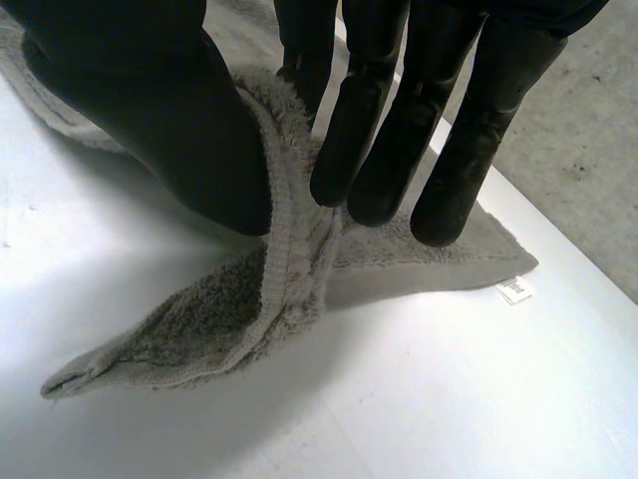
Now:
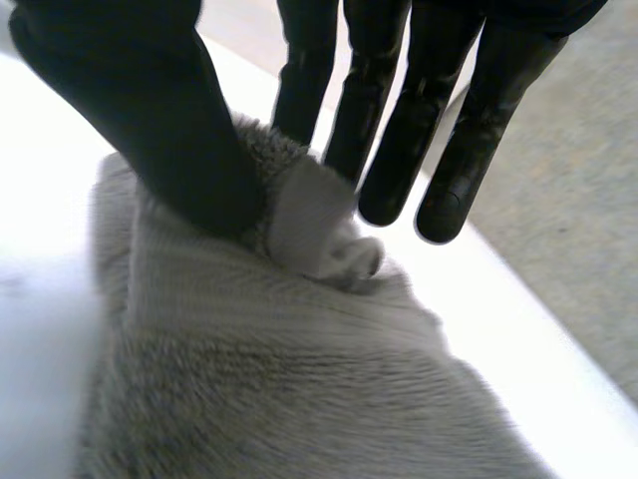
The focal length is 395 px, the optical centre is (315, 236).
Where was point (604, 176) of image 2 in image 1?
out of view
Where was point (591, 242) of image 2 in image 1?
out of view
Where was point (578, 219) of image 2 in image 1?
out of view
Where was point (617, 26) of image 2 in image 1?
out of view
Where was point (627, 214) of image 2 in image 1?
out of view
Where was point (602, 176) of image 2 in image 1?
out of view
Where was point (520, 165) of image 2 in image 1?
out of view
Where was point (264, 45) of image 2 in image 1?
out of view
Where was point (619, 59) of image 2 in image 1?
out of view
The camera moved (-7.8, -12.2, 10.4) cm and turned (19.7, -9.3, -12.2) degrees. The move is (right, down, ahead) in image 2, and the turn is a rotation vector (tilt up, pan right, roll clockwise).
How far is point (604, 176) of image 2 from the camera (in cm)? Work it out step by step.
Same point in image 1: out of view, so can't triangulate
Estimated depth ≈ 59.4 cm
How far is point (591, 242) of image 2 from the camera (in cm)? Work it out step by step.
Same point in image 1: out of view, so can't triangulate
Estimated depth ≈ 58.7 cm
